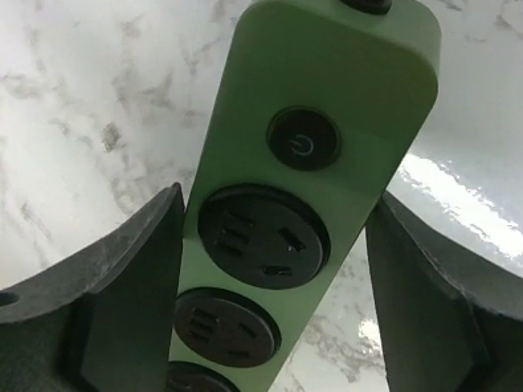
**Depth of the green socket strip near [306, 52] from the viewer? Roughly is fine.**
About 107 mm from the camera.

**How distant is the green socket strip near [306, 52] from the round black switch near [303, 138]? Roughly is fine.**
About 20 mm apart.

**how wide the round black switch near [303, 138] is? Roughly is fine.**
About 16 mm, judging by the image.

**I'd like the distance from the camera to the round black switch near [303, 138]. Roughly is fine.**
The depth is 117 mm.

